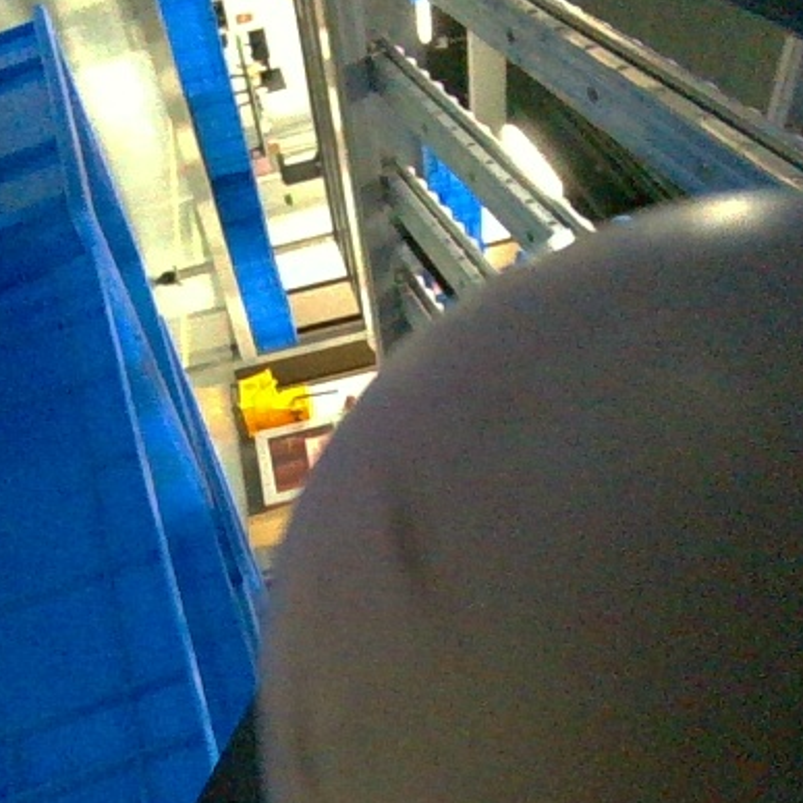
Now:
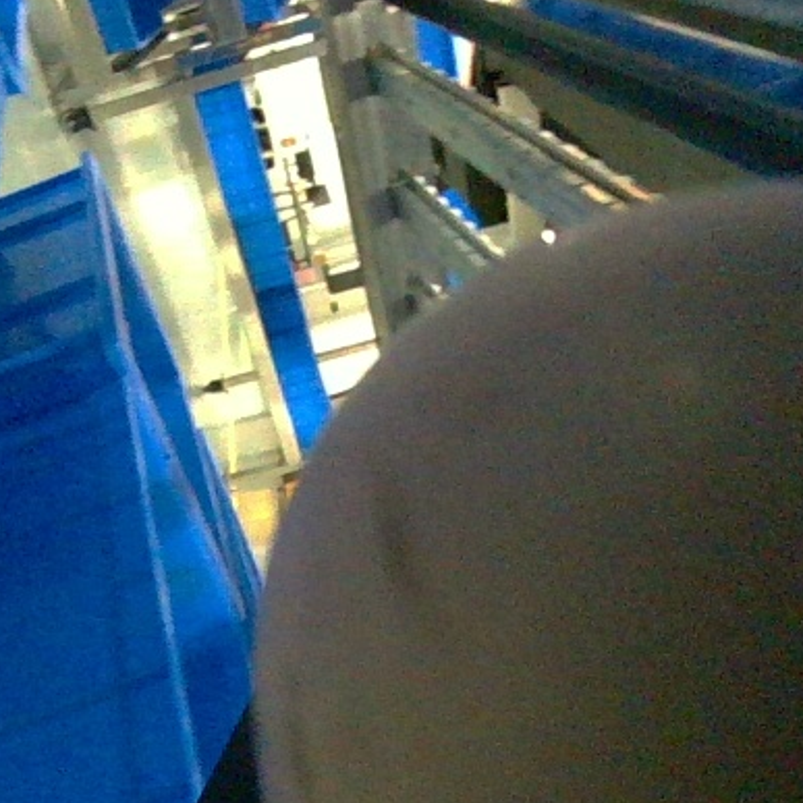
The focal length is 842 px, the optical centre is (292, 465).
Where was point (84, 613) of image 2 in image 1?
[61, 495]
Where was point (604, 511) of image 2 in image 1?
on the gripper
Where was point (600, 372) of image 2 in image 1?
on the gripper
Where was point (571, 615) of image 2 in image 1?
on the gripper
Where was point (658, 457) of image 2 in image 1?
on the gripper
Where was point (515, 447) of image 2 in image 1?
on the gripper
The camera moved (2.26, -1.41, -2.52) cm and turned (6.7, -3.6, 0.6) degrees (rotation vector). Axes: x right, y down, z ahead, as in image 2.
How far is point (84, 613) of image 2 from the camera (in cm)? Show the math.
Match in image 1: (61, 495)
Lens distortion: small
Without the rotation = (61, 495) rotated by (-6.7, 3.6, -0.6) degrees = (116, 595)
Shift in x = 116 - 84 = 32 px
Pixels from centre = 116 - 292 = -176 px
Depth = (focal length * move right - pixels from centre * move ahead) / shift = (842 * 2.26 - (-176) * (-2.52)) / 32 = (1902.92 - 443.52) / 32 = 1459.4 / 32 = 45.6 cm
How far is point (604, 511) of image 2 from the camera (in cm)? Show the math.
Match in image 1: it moves with the camera, so can't triangulate
Estimated depth ~ 6.2 cm
